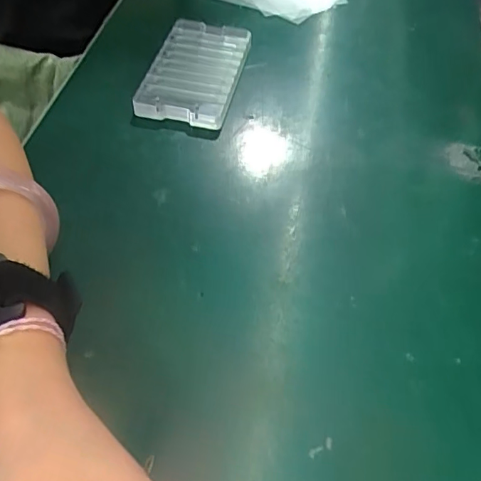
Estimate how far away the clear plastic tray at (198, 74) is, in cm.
44.6
